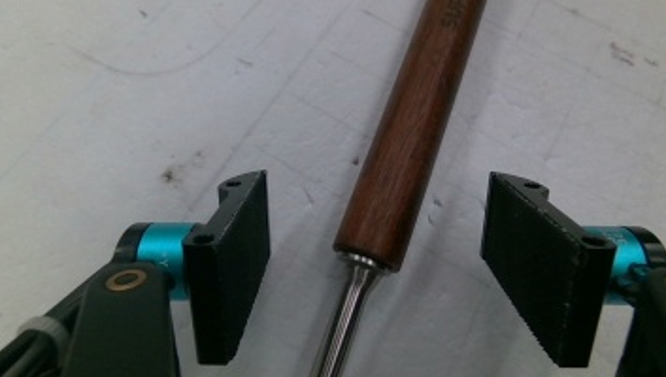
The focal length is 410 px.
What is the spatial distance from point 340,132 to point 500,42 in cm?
6.2

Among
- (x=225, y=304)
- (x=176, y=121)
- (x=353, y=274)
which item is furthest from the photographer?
(x=176, y=121)

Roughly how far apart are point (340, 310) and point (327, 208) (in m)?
0.028

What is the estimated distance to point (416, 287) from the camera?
10.7cm

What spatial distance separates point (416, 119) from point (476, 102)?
1.23 inches

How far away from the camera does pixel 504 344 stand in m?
0.104

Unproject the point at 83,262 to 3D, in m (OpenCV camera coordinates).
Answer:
(-0.065, 0.020, 0.108)

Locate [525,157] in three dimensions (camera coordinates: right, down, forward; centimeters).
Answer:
(5.7, -0.9, 11.9)

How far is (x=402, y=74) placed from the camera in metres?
0.112

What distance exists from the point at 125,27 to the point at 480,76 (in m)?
0.114

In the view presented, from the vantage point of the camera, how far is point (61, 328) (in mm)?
64

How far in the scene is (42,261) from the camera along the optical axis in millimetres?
108

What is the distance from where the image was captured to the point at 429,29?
11.5cm

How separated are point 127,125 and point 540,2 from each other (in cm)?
14.0

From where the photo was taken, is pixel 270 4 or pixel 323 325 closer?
pixel 323 325

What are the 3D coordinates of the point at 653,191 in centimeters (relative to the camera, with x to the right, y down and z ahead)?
(9.3, 0.1, 11.7)

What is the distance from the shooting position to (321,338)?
10.3cm

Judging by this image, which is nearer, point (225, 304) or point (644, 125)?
point (225, 304)

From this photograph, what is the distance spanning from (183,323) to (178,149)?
0.166 ft

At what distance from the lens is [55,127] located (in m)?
0.120

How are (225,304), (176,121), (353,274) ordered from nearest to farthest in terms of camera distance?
(225,304) → (353,274) → (176,121)

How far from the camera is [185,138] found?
11.9cm

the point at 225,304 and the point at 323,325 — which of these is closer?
the point at 225,304
